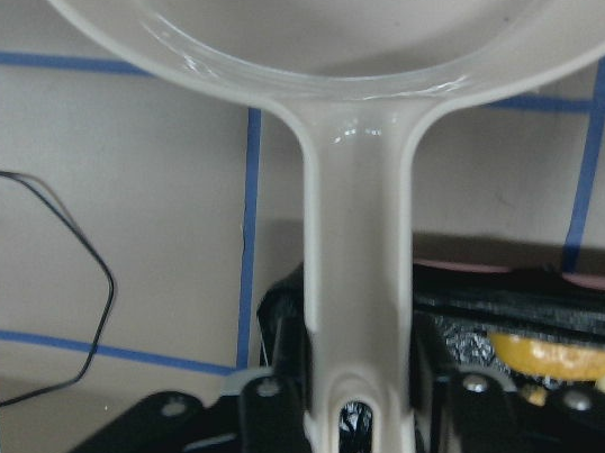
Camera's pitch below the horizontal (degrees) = 78
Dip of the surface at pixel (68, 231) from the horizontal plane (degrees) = 0
